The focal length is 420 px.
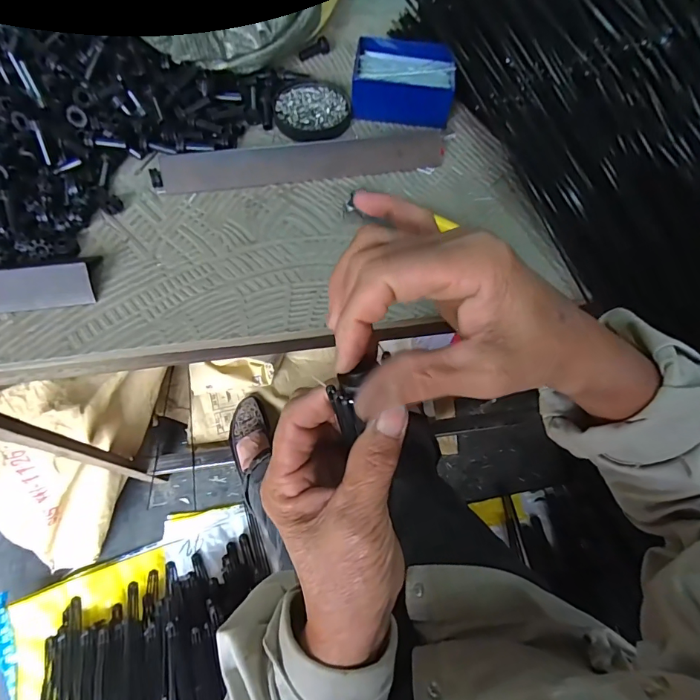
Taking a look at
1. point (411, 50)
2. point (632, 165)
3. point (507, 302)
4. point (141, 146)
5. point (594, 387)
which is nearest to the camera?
point (507, 302)

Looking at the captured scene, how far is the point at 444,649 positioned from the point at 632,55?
595mm

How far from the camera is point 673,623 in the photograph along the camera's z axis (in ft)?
0.773

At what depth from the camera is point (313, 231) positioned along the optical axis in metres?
0.410

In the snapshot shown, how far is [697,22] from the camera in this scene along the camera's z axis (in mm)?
412

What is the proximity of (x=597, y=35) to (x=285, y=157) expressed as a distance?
1.100 feet

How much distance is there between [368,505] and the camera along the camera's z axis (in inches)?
6.95

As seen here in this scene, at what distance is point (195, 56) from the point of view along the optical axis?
435mm

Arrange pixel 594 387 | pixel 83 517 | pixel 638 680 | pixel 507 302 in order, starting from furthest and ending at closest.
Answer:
1. pixel 83 517
2. pixel 638 680
3. pixel 594 387
4. pixel 507 302

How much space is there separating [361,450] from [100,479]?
91.5 cm

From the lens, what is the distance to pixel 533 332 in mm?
161

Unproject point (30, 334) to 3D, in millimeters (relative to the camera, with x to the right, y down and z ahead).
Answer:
(-268, -13, 353)

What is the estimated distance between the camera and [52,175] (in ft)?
1.329

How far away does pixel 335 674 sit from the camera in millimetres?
189

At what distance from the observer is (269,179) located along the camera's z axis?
0.434 meters

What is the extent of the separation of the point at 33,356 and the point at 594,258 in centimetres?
50.1

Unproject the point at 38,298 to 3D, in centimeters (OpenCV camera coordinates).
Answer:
(-26.7, -4.4, 36.0)

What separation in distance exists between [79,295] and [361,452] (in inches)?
12.23

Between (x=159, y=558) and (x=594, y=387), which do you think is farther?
(x=159, y=558)

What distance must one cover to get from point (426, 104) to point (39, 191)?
1.330 feet

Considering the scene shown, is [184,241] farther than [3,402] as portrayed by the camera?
No

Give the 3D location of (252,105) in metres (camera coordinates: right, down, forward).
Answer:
(-0.108, -0.270, 0.463)

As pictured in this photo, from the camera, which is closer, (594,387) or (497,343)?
(497,343)
